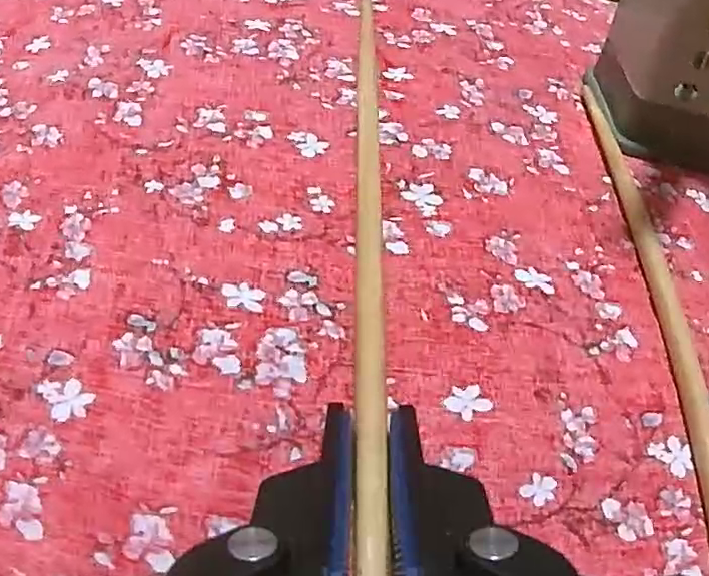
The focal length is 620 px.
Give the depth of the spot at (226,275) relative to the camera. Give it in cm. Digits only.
15.5
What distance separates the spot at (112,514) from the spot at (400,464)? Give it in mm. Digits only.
62
